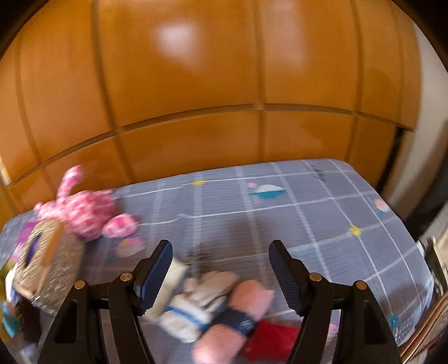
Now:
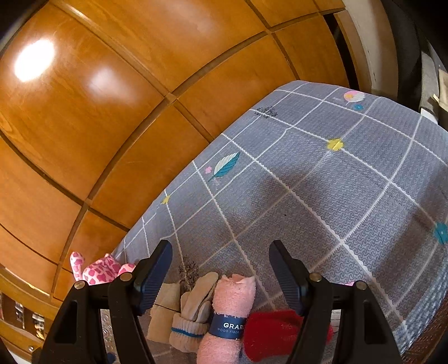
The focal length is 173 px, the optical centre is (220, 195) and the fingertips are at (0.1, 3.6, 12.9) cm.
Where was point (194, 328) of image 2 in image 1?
[202, 316]
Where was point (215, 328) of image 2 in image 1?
[228, 321]
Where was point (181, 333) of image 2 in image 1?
[184, 317]
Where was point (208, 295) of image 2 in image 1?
[225, 291]
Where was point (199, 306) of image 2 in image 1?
[214, 298]
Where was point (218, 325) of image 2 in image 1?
[231, 319]
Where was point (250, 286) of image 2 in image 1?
[267, 297]
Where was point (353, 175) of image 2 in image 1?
[357, 257]
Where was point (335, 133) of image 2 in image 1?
[358, 222]
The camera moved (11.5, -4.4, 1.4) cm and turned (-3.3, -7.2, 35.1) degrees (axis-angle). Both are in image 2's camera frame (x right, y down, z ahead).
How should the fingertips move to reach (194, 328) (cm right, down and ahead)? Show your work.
Match in image 1: (202, 316)
Lens distortion: too large to triangulate
Depth by eye ~ 16.0 cm
Right of the camera ~ -3.1 cm
Down from the camera ~ 15.9 cm
Offset = (right, down, depth) - fingertips = (-3.1, 15.9, 16.0) - (0.1, 3.6, 12.9) = (-3.2, 12.3, 3.1) cm
Would the fingertips close on that exact spot? no
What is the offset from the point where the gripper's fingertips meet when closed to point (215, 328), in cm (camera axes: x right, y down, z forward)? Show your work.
Match in image 1: (228, 321)
Lens distortion: too large to triangulate
Depth by eye ~ 13.9 cm
Right of the camera ~ -0.5 cm
Down from the camera ~ 13.7 cm
Offset = (right, down, depth) - fingertips = (-0.5, 13.7, 13.9) - (0.1, 3.6, 12.9) = (-0.6, 10.1, 1.0) cm
Would the fingertips close on that exact spot? no
